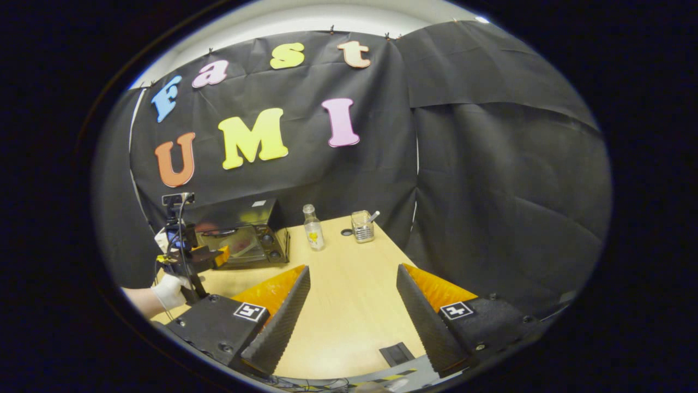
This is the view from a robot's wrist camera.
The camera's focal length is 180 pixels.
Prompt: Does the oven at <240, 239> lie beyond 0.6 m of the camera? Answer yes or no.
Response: No.

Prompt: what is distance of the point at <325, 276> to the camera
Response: About 0.466 m.

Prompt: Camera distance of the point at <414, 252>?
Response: About 1.207 m.

